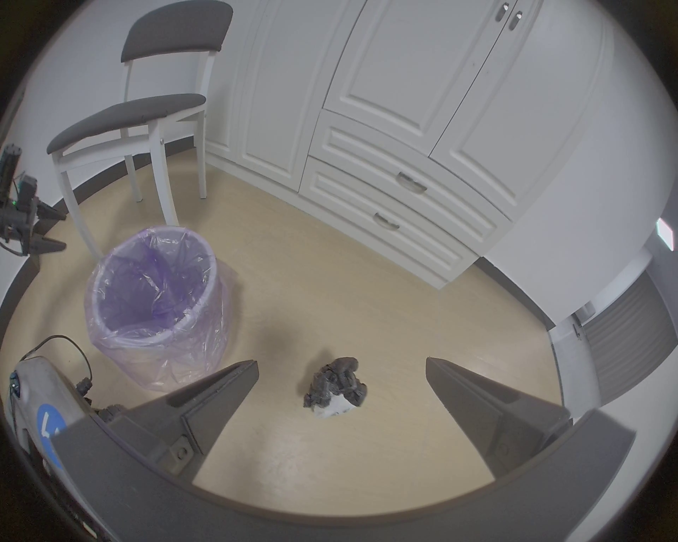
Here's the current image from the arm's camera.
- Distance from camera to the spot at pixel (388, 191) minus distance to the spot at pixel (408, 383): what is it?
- 12.9 centimetres
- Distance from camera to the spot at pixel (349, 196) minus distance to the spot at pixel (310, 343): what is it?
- 21.9 centimetres
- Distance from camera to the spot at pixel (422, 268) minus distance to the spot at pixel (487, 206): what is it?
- 28.0 centimetres
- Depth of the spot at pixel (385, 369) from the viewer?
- 49.9 centimetres
